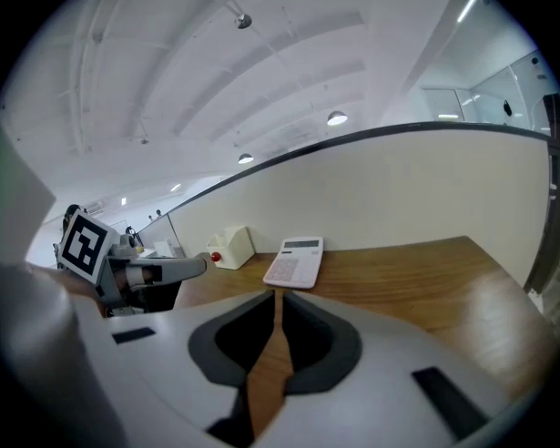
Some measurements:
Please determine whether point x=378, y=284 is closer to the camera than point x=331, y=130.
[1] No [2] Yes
2
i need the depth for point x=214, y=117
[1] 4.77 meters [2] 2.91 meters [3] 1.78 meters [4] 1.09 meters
2
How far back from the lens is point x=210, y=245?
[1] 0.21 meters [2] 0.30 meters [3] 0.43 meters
3
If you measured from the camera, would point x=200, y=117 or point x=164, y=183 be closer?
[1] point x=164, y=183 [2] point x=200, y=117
2
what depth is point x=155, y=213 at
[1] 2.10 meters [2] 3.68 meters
2
